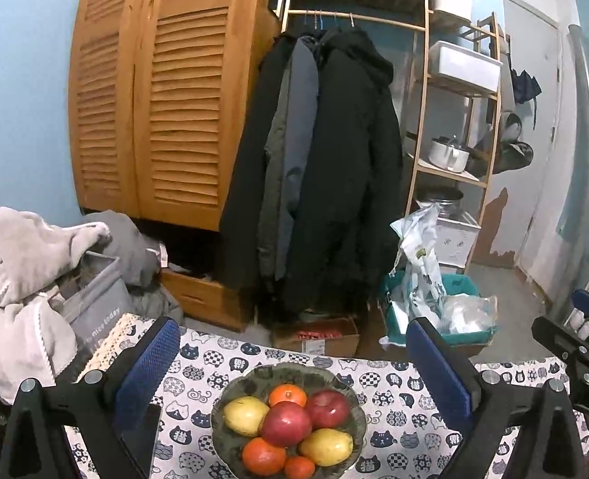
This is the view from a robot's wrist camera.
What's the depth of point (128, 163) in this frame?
~76.2 cm

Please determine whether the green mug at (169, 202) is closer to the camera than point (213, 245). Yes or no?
can't see any green mug

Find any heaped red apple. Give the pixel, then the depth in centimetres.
(285, 424), 30.5 cm

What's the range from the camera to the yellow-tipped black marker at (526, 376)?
yellow-tipped black marker not visible

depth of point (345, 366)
~49.4 cm

